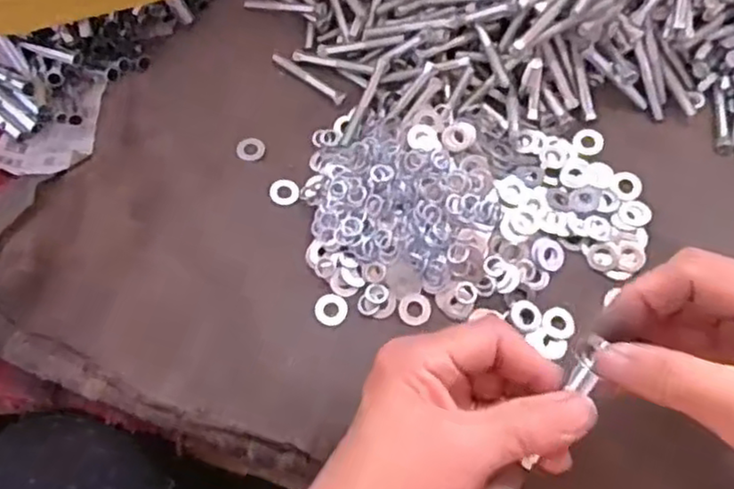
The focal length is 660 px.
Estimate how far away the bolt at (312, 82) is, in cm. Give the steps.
Endpoints: (272, 55), (343, 102)
Actual size ≈ 5.3 cm
Apparent size = √((343 − 272)² + (102 − 55)²) = 85 px
Depth = focal length × actual size / apparent size = 660 × 5.3 / 85 = 41.2 cm
